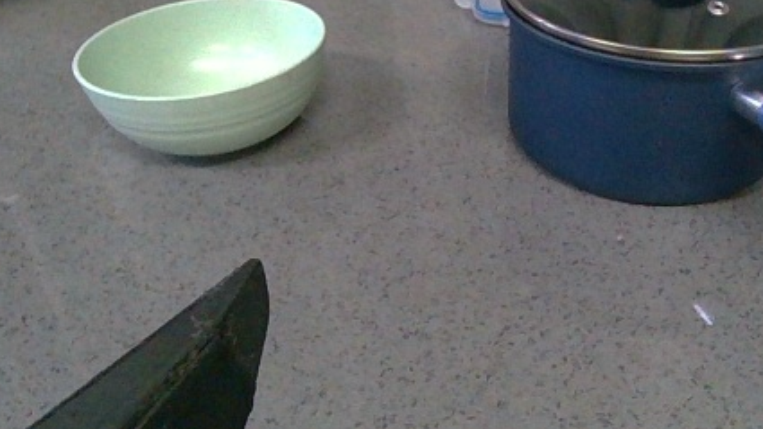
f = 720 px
How far ahead of the fingertips is the green bowl near x=203, y=76, measured along the gripper's pointing direction?
[a] 16.2 cm
[b] 23.2 cm
[c] 33.2 cm
[d] 47.4 cm
Answer: c
Must the end effector translate rightward to align with the green bowl near x=203, y=76?
[a] Yes
[b] No
Answer: b
